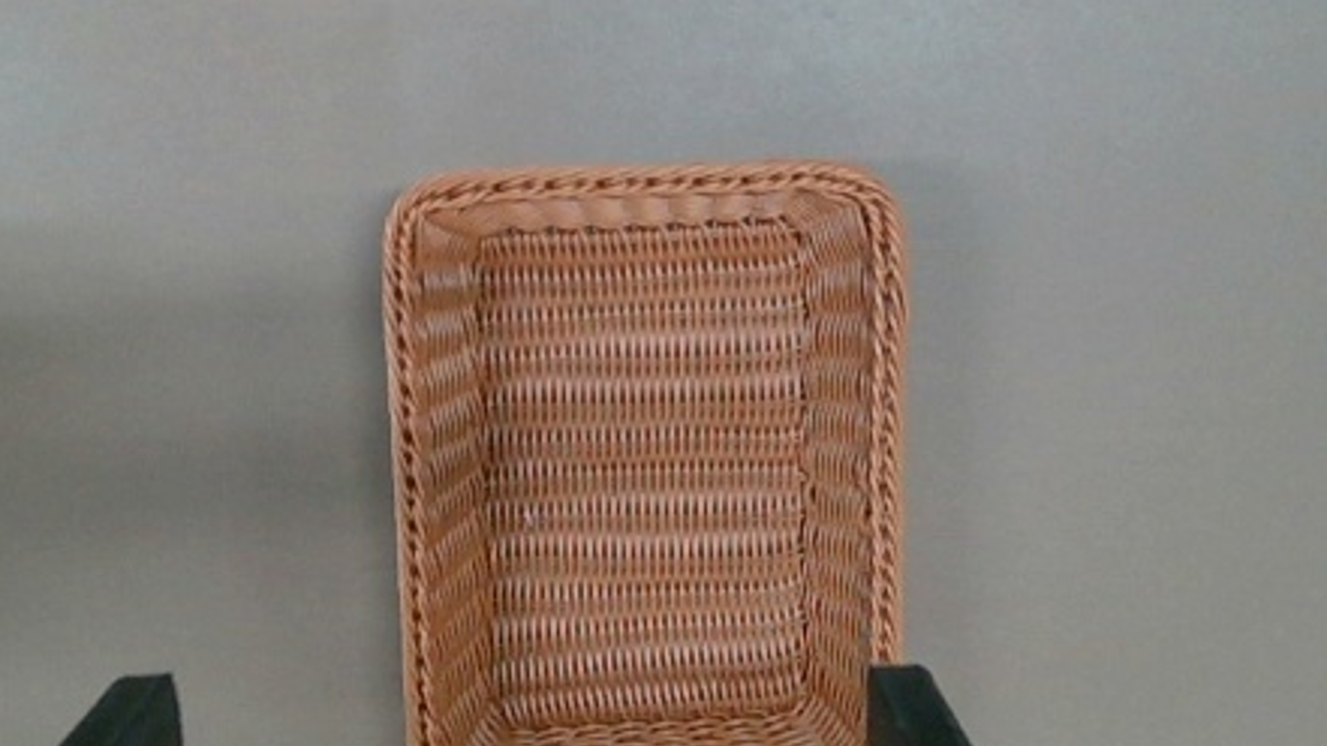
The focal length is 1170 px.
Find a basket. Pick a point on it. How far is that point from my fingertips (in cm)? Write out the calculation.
Where the fingertips would meet: at (526, 690), depth ≈ 16.4 cm
Basket: at (645, 365), depth ≈ 60.0 cm
Ahead = object depth − fingertip depth = 60.0 − 16.4 = 43.6 cm
Right of the fingertips ≈ 3.2 cm
Down from the fingertips ≈ -0.9 cm
Straight-line distance = √(ahead² + right² + down²) = √(43.6² + 3.2² + (-0.9)²) = 43.7 cm
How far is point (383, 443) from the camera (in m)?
0.613
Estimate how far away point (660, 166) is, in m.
0.545
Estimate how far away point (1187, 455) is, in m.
0.605
